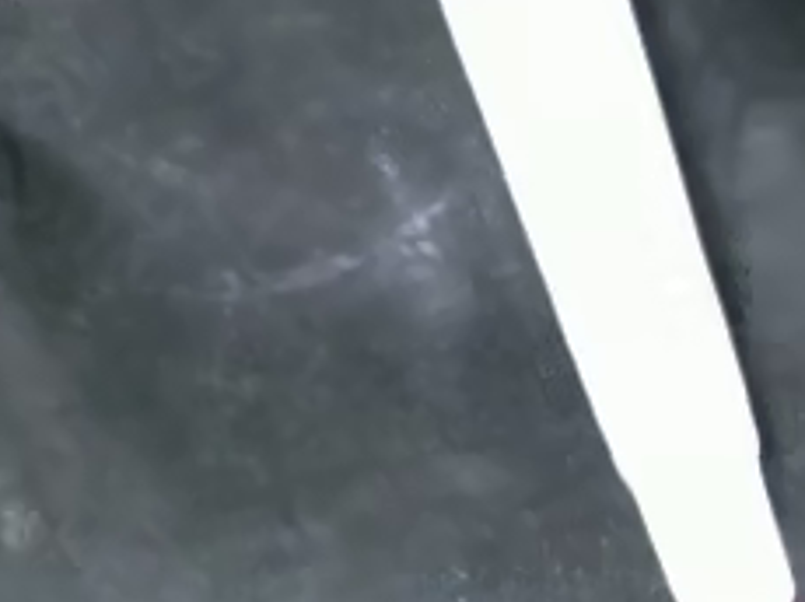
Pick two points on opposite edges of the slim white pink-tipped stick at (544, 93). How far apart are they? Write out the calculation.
Real size ≈ 1.8 cm
Opposite edges: (480, 114), (654, 60)
Apparent size = √((654 − 480)² + (114 − 60)²) = 182 px
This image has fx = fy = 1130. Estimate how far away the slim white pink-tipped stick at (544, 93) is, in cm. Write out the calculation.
Distance = focal length × real size / apparent size = 1130 × 1.8 / 182 = 11.2 cm
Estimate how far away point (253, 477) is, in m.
0.139
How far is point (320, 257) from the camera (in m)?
0.126
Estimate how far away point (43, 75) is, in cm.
11.6
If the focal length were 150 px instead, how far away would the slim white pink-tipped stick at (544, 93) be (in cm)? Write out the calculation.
Distance = focal length × real size / apparent size = 150 × 1.8 / 182 = 1.5 cm
